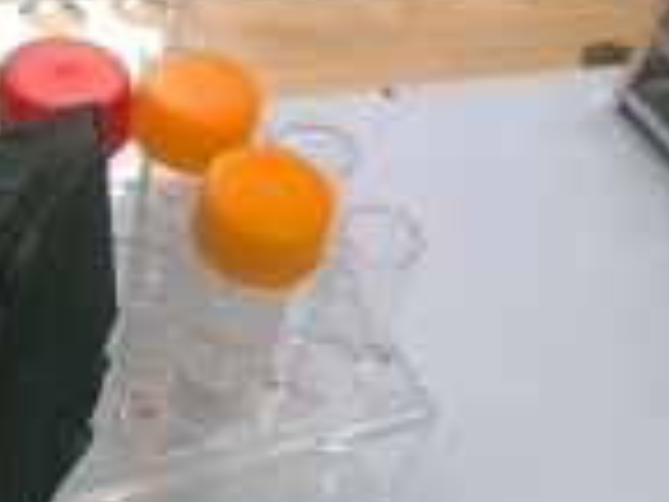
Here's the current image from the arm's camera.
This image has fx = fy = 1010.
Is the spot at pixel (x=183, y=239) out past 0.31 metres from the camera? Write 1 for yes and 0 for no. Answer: 0
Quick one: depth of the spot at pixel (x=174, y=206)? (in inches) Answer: Looks like 6.8 inches.
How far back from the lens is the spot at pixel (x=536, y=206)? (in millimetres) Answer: It's about 356 millimetres away.
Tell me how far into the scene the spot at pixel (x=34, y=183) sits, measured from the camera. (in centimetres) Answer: It's about 8.3 centimetres away.
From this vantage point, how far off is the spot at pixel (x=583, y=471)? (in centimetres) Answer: I'd say 28.1 centimetres.
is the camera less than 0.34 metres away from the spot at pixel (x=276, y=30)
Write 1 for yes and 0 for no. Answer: 0
